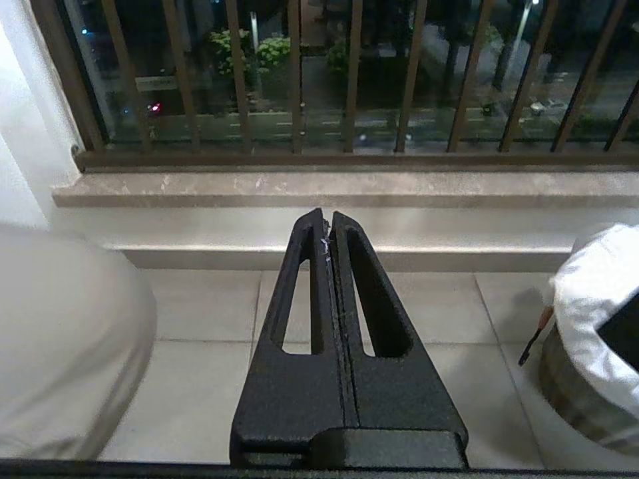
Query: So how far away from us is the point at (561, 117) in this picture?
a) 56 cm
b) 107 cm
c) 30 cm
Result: b)
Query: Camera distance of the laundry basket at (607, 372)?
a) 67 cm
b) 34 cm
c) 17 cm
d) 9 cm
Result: a)
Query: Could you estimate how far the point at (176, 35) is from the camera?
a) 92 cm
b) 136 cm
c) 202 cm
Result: a)
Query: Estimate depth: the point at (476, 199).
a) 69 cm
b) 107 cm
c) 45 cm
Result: b)
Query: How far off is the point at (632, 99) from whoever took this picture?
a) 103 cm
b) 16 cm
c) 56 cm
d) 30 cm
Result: a)
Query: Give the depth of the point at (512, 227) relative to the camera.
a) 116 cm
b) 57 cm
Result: a)
